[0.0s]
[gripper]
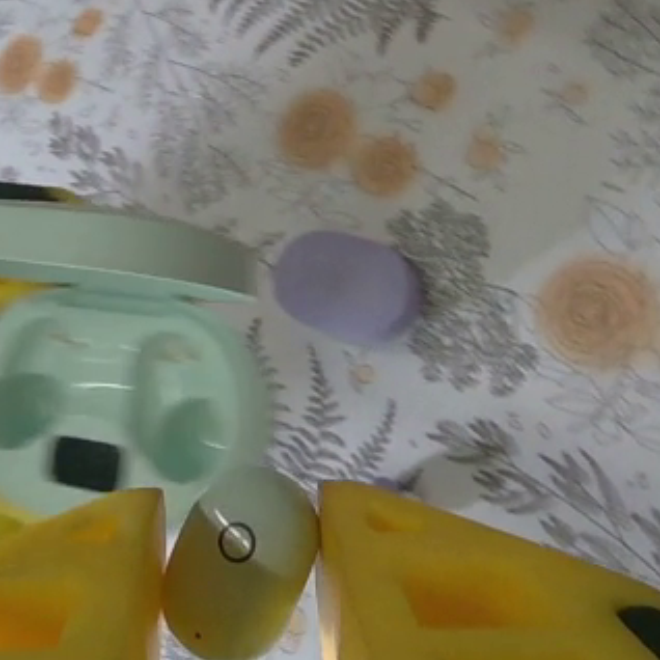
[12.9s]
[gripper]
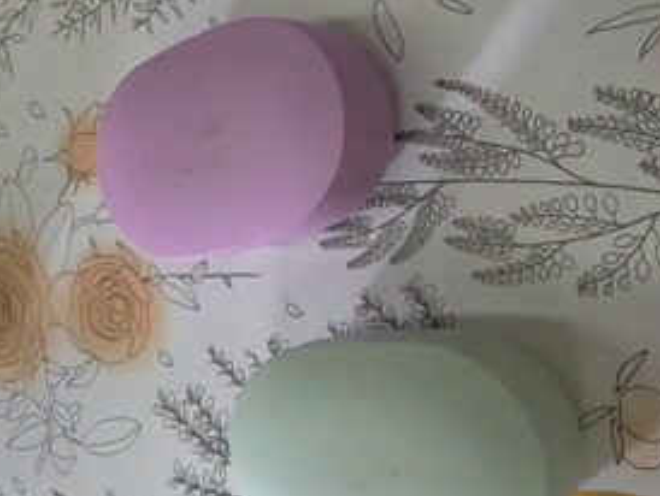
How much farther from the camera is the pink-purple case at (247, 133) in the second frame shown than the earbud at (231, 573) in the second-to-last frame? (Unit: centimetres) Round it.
8 centimeters.
